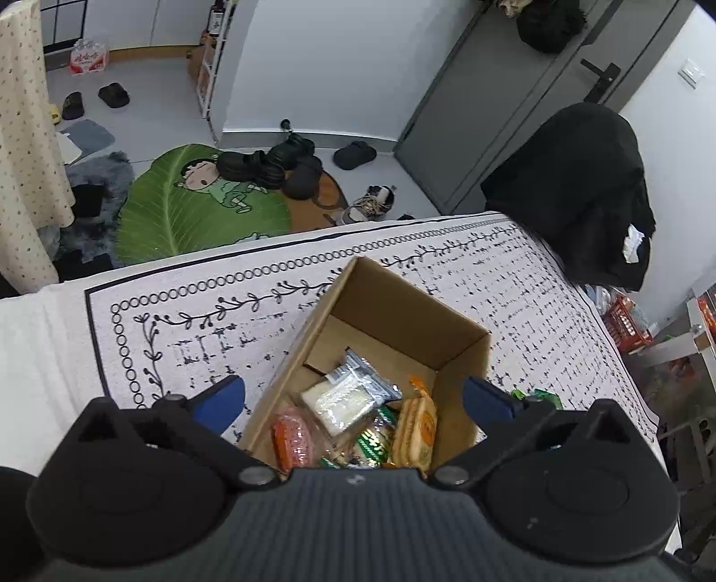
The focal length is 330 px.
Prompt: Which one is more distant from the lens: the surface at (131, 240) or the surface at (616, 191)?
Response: The surface at (131, 240).

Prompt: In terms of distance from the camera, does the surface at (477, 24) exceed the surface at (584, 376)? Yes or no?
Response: Yes.

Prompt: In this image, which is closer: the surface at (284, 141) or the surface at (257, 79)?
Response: The surface at (257, 79).

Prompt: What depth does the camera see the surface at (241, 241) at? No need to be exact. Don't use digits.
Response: Nine hundred forty-seven millimetres.

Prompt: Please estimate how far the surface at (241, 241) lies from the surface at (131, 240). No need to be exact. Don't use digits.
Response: Three hundred thirty-eight millimetres.

